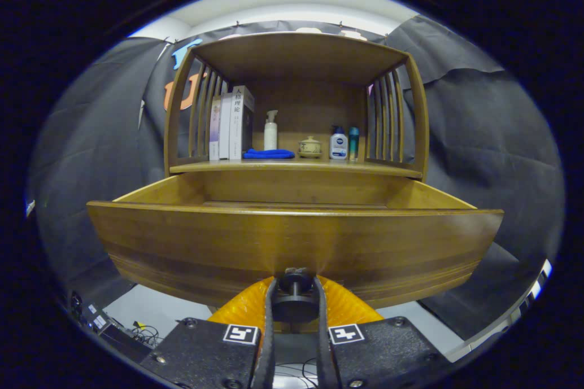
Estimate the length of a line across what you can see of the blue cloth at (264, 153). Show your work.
Actual size: about 14.4 cm
Edges: (244, 153), (294, 155)
Apparent size = sqrt((294 - 244)^2 + (155 - 153)^2) = 50 px
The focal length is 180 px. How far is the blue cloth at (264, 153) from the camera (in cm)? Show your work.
Distance = focal length * actual size / apparent size = 180 * 14.4 / 50 = 51.8 cm
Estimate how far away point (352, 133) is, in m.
0.575
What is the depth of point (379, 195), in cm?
42.6
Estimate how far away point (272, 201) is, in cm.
42.9
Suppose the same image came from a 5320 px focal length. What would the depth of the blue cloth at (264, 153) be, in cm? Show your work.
Distance = focal length * actual size / apparent size = 5320 * 14.4 / 50 = 1532.2 cm
